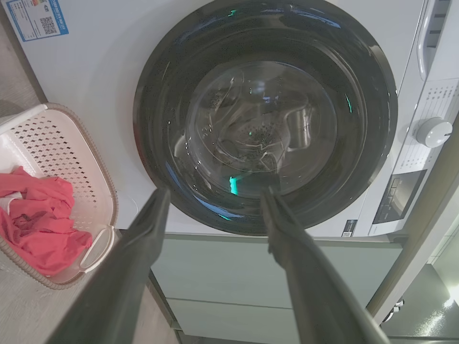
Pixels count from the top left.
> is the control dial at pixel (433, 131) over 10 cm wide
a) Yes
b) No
b
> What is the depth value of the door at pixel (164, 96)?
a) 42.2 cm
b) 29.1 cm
a
